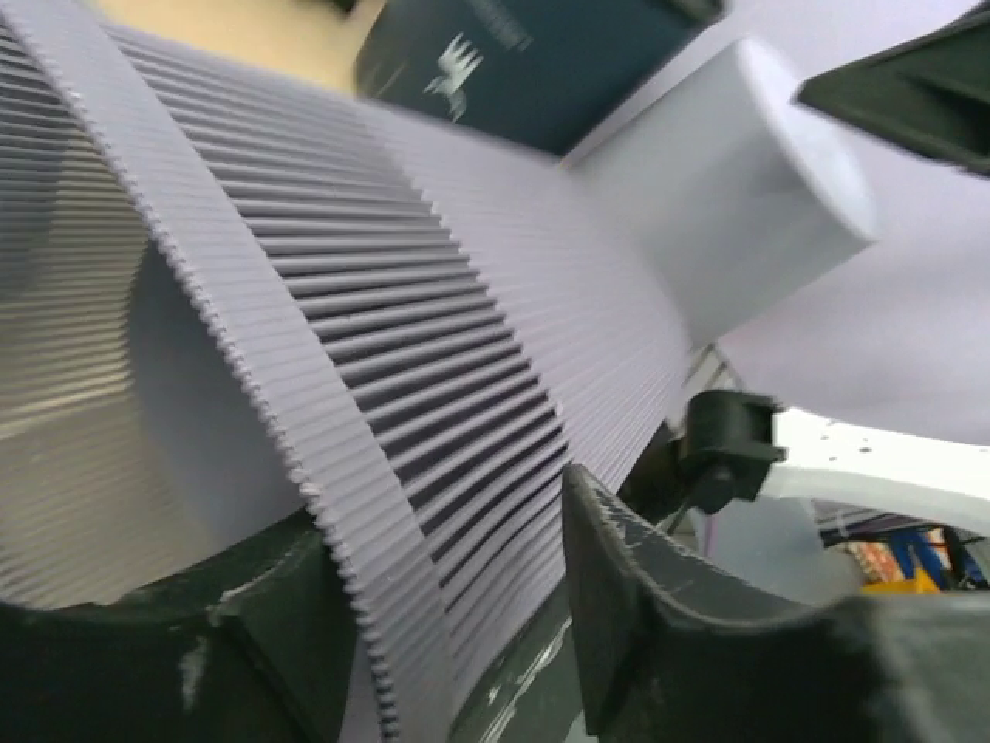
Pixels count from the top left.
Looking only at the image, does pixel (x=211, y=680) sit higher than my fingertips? No
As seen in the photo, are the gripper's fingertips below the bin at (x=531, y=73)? Yes
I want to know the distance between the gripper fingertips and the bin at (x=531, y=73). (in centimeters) Approximately 42.0 centimetres
